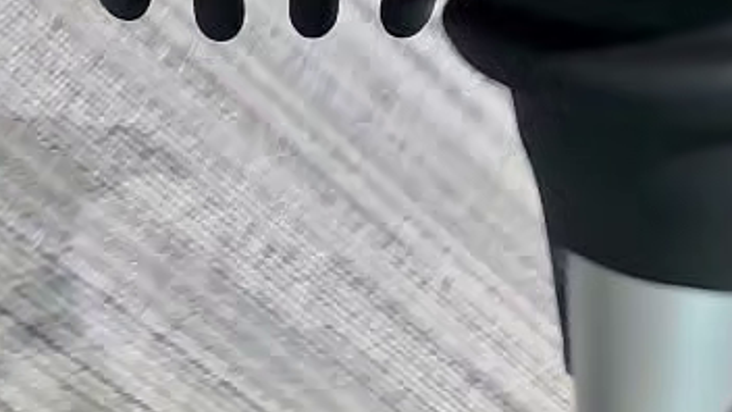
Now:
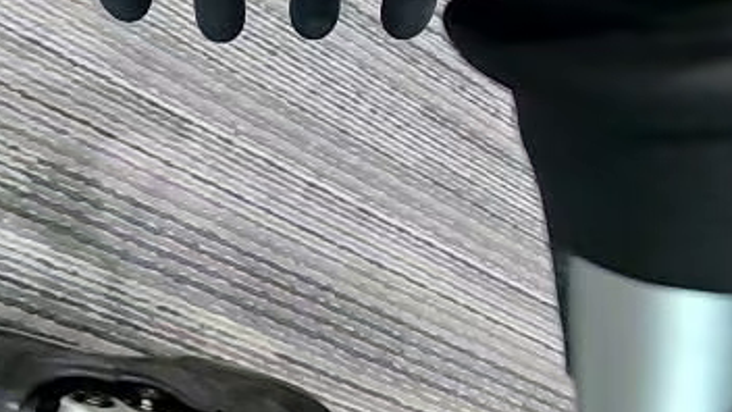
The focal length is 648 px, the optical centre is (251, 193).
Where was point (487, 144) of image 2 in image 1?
[418, 314]
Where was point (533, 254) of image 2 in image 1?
out of view
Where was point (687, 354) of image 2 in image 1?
on the gripper
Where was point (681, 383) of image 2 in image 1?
on the gripper
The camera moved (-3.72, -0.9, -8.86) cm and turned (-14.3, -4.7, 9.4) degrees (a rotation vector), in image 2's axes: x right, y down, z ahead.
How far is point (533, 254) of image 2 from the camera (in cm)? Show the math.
In image 1: out of view, so can't triangulate
Estimated depth ≈ 48.3 cm
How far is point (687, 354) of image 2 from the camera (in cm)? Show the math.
In image 1: it moves with the camera, so can't triangulate
Estimated depth ≈ 6.5 cm
